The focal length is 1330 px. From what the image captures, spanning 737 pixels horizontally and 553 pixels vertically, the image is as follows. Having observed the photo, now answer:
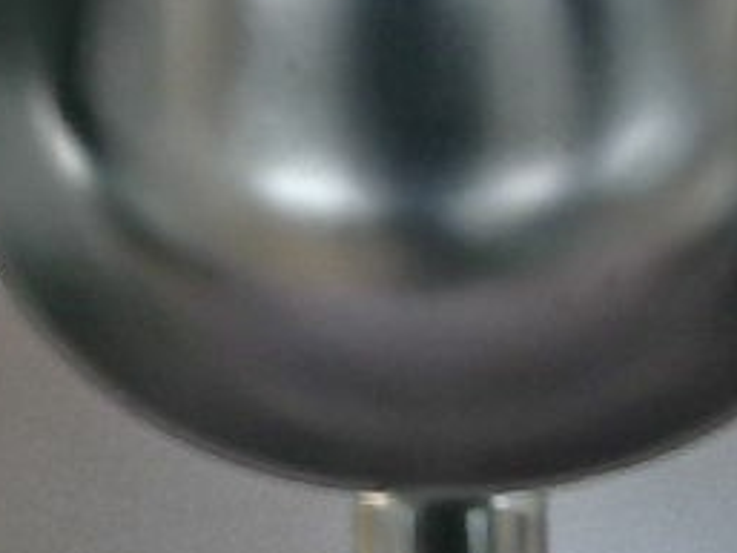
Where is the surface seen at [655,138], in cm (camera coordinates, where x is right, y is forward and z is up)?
(3.0, 13.9, 1.4)

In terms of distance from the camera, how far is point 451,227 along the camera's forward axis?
13.3cm

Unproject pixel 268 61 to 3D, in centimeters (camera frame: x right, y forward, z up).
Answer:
(-1.0, 13.5, 2.2)

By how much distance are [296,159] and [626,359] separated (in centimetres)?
4.0

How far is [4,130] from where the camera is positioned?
0.462ft

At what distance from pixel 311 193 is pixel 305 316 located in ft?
0.041

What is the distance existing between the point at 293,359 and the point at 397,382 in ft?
0.035

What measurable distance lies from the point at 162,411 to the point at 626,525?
0.240 metres

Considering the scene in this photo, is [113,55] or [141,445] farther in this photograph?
[141,445]

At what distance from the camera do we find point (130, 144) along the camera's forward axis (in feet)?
0.447

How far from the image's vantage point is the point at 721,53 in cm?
14.3

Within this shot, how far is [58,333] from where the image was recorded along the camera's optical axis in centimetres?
14.2

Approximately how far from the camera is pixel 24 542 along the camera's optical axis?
341 millimetres

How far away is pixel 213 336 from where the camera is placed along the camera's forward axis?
0.134m

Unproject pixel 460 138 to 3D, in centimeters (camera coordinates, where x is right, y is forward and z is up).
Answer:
(0.9, 13.4, 1.4)

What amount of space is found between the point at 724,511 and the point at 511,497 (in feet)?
0.831

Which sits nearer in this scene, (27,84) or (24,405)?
(27,84)

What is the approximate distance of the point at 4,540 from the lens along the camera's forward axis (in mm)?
340

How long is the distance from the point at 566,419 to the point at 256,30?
51mm

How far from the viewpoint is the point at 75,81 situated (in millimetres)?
138

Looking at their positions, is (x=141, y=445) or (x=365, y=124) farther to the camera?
(x=141, y=445)
